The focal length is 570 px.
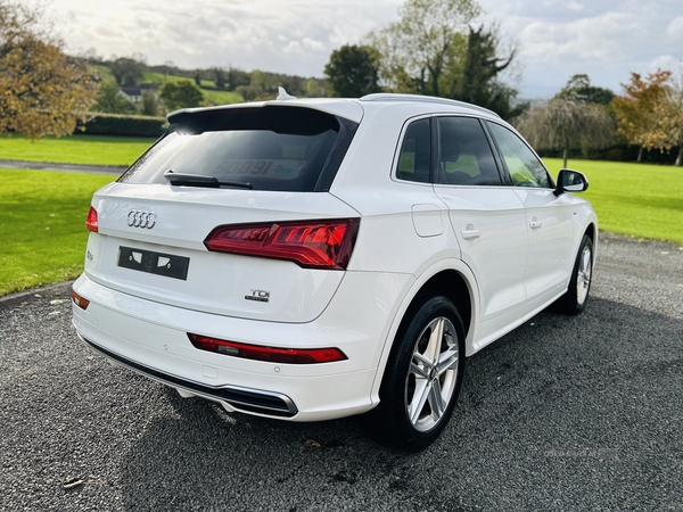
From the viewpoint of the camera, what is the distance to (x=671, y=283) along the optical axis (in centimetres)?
721

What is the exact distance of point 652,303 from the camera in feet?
20.4

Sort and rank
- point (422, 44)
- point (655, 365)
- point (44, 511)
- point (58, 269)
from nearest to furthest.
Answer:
point (44, 511) → point (655, 365) → point (58, 269) → point (422, 44)

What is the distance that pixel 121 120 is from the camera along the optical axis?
5375cm

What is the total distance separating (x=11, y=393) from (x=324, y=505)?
231 cm

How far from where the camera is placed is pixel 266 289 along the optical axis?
7.87 ft

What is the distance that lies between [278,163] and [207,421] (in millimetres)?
1610

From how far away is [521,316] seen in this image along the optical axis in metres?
4.14

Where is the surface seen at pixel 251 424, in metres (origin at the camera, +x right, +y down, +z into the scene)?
(-0.52, 0.97, 3.28)

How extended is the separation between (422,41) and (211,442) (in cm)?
5569

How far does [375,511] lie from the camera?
2531 millimetres

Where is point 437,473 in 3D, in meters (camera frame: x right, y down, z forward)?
(0.48, 1.09, 2.84)

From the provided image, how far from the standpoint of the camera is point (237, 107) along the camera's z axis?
3.04 meters

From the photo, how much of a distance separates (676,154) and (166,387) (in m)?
66.5

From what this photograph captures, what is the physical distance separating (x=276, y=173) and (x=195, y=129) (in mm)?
835

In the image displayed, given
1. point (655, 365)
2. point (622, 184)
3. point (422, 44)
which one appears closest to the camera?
point (655, 365)

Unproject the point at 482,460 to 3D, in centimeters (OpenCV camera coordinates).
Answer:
(73, 107, 297)

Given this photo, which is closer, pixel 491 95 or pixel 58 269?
pixel 58 269

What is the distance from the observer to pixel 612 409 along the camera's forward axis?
3.61m

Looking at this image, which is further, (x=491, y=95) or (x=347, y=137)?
(x=491, y=95)

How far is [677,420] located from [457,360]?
4.85 ft

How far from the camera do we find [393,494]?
2.66 metres

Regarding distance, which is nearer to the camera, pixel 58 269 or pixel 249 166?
pixel 249 166
